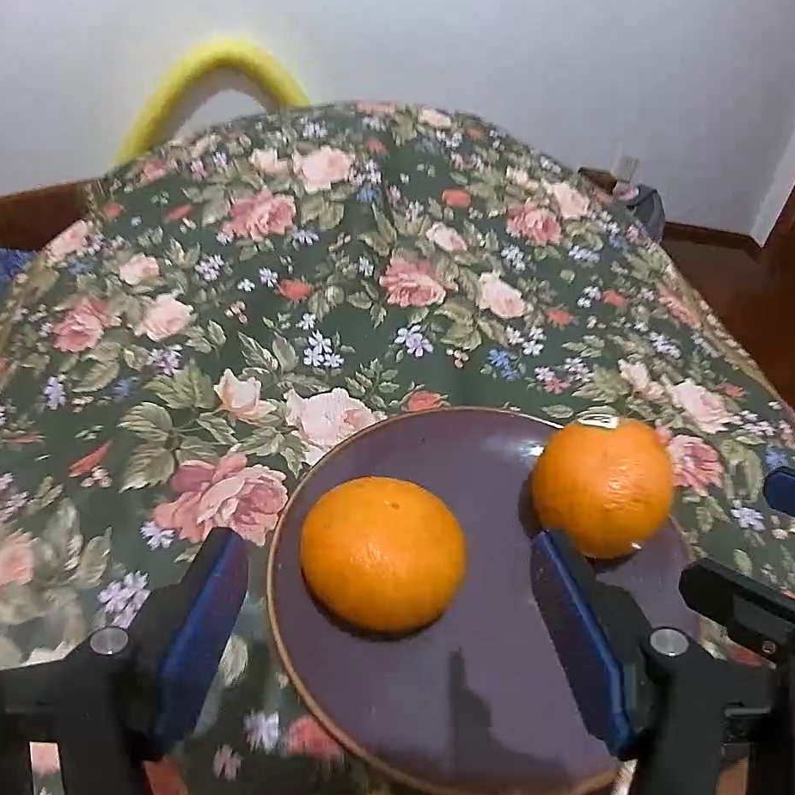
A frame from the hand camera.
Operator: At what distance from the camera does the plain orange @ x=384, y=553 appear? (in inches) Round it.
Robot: 7 inches.
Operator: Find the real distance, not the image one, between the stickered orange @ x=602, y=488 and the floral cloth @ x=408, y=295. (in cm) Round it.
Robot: It comes to 21 centimetres.
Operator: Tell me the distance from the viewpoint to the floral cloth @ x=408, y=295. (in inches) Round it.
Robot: Roughly 14 inches from the viewpoint.
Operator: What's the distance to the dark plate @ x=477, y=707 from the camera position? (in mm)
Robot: Maybe 180 millimetres.
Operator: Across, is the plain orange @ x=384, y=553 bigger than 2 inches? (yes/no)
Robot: Yes
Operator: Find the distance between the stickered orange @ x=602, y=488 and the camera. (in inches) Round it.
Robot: Somewhere near 8 inches.
